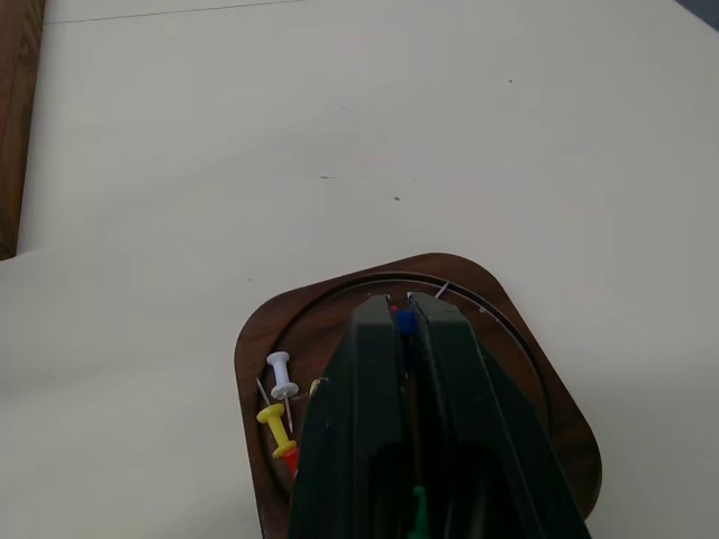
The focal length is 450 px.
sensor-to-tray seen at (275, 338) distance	14.3 centimetres
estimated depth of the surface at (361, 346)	7.3 centimetres
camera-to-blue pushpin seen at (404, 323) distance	8.7 centimetres
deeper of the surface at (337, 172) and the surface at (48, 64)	The surface at (48, 64)
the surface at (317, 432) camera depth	6.3 centimetres
